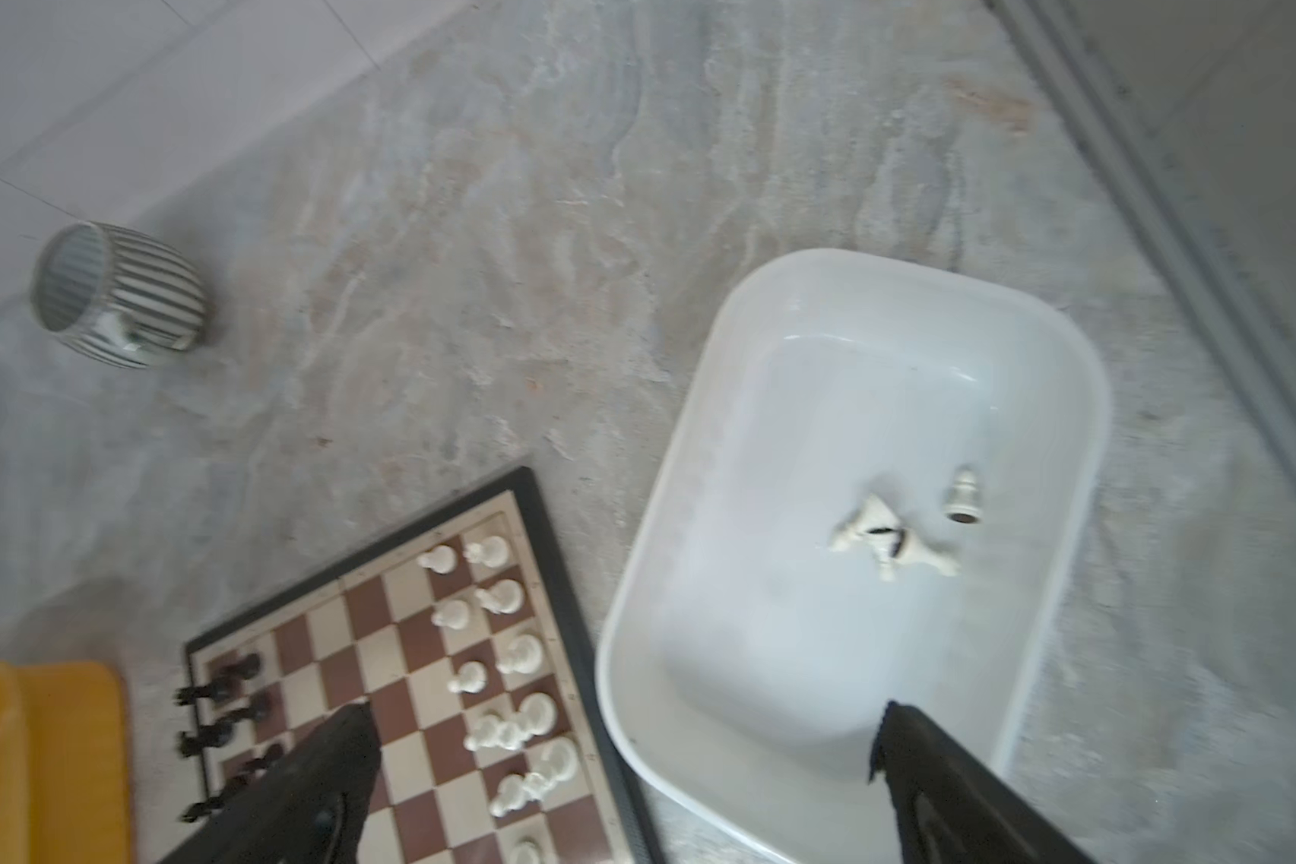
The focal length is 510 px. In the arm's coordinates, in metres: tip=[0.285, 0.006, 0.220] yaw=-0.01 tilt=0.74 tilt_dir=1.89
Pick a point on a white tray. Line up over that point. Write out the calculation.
White tray: at (750, 622)
Where the gripper would land: (723, 624)
Offset right in the picture ≈ 0.015 m
Offset up in the picture ≈ 0.001 m
Picture right, in the arm's axes = (cos(yaw), sin(yaw)) = (cos(-0.01), sin(-0.01)) = (1.000, -0.010)
Picture up, in the arm's axes = (-sin(yaw), cos(yaw)) = (0.010, 1.000)
Move = offset right × picture right + offset up × picture up = 0.015 × (1.000, -0.010) + 0.001 × (0.010, 1.000) = (0.015, 0.001) m
Goal = tip + move = (0.285, 0.006) + (0.015, 0.001) = (0.300, 0.007) m
Distance to move = √(0.015² + 0.001²) = 0.015 m
Lined up to begin with (within 0.02 m)? 0.015 < 0.02, so yes
